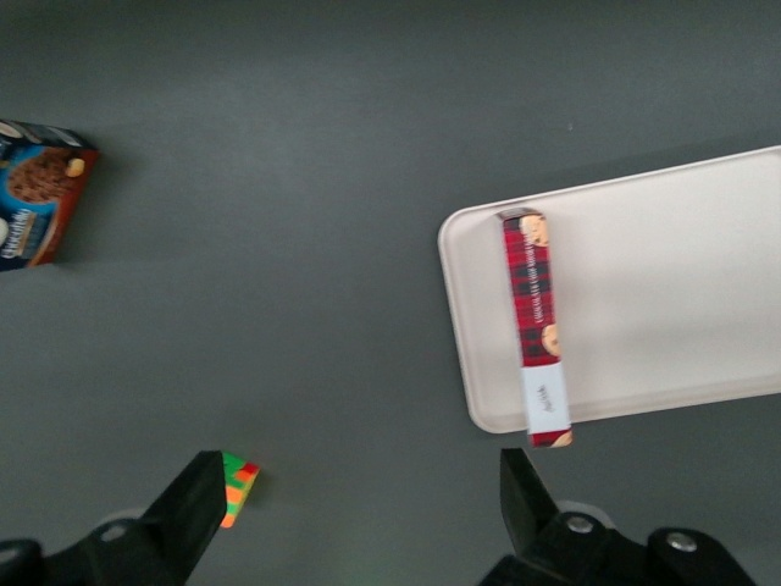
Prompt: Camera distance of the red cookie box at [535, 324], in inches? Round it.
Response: 18 in.

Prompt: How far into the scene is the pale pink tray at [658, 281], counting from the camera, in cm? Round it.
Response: 51 cm.

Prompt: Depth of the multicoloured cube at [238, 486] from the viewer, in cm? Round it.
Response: 57 cm.

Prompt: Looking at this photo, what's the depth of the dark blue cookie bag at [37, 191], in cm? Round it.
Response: 49 cm.

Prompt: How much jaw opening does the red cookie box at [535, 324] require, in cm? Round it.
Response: 3 cm.

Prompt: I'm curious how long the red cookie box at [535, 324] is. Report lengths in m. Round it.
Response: 0.23 m.

